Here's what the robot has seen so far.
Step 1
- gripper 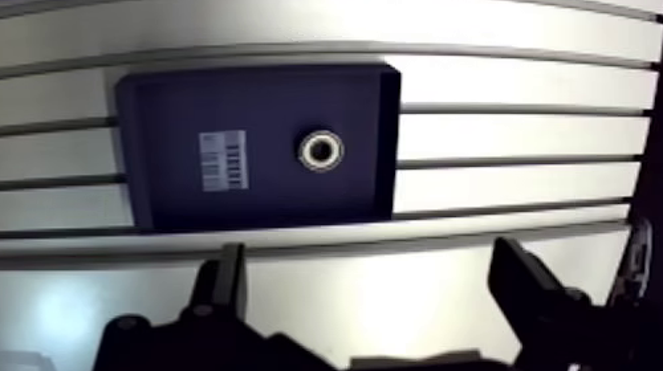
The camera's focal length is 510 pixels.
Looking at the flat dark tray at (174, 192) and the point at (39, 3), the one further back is the flat dark tray at (174, 192).
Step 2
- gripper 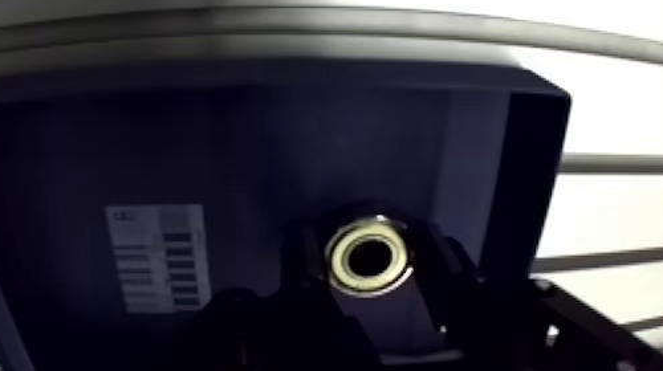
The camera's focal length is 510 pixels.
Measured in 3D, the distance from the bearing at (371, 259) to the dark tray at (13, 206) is 13cm.
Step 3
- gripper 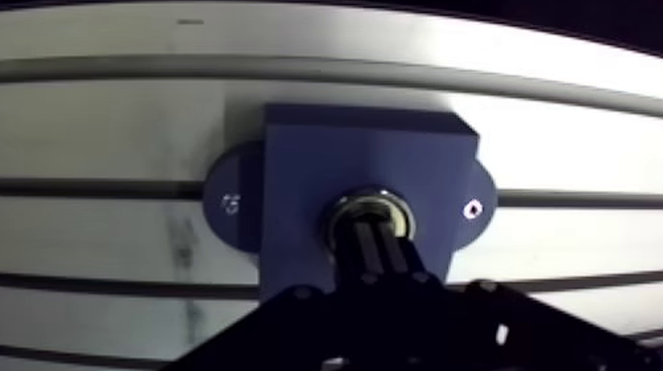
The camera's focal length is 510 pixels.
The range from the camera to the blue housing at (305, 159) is 17cm.
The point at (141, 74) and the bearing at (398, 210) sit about 11cm from each other.
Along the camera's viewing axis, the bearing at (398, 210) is 18cm out.
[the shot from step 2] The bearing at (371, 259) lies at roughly 18cm from the camera.
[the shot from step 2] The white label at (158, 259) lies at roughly 18cm from the camera.
